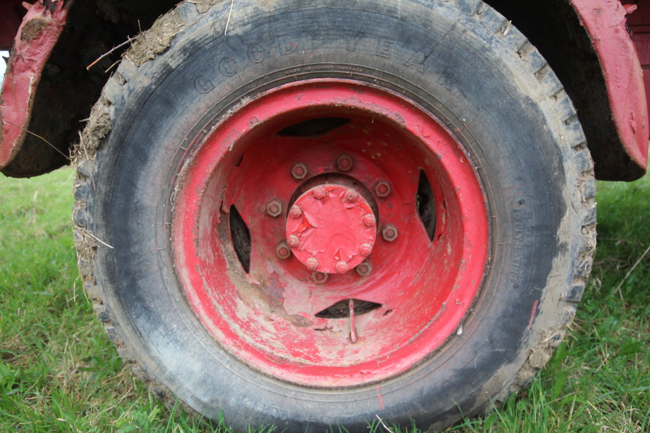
- the wheel vent hole @ (426, 205) vs the spot at (540, 263) farther: The wheel vent hole @ (426, 205).
- depth reading for the spot at (375, 171): 110.3 cm.
- depth of the valve stem @ (352, 322): 103.1 cm.
- the wheel hub @ (331, 228) depth value: 100.5 cm.
- viewer distance to the spot at (241, 372): 91.9 cm.
- the spot at (183, 301) range from camera: 91.7 cm.
- the wheel hub @ (331, 228)–the valve stem @ (352, 322) distance: 18.6 cm.
